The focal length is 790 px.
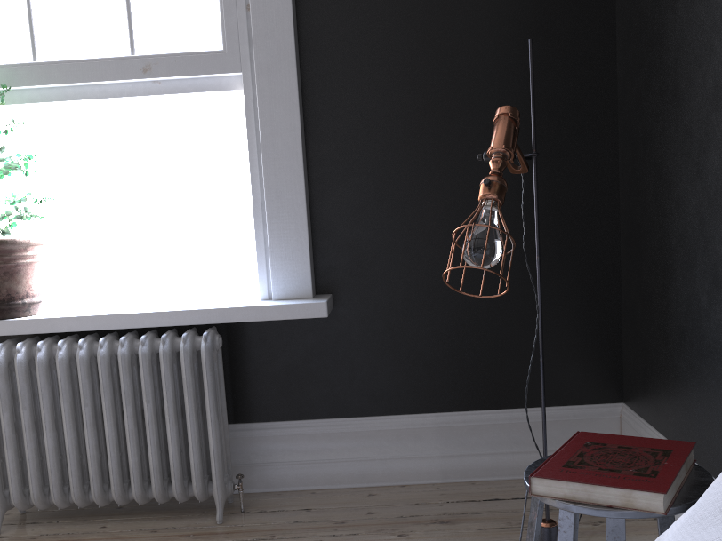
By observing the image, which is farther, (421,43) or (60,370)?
(421,43)

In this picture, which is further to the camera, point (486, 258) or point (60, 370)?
point (60, 370)

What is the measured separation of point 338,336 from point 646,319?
4.43 ft

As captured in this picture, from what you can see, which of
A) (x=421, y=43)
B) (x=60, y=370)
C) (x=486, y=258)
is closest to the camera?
(x=486, y=258)

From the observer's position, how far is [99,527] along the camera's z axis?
336cm

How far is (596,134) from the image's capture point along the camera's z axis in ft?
11.5

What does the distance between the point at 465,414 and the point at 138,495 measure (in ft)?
4.89

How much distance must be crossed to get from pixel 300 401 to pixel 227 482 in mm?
508

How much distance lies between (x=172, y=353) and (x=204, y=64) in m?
1.24

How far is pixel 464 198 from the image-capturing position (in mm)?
3559

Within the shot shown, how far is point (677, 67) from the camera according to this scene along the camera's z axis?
9.11 feet

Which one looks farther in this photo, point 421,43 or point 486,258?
point 421,43

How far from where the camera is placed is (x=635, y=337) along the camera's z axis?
3.39m

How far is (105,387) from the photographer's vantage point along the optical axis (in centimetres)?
329

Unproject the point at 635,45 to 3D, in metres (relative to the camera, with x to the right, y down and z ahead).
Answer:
(1.11, -0.91, 3.23)

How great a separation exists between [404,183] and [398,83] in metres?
0.44

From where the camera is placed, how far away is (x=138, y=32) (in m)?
3.47

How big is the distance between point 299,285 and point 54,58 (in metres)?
1.44

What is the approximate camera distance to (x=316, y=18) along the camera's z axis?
352 centimetres

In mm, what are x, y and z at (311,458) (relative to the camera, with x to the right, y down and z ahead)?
(-231, 883, 3658)

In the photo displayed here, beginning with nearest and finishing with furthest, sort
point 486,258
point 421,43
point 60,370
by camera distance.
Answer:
point 486,258, point 60,370, point 421,43

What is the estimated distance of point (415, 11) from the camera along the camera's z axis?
350 cm

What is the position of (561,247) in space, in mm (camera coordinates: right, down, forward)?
(908, -104, 3561)
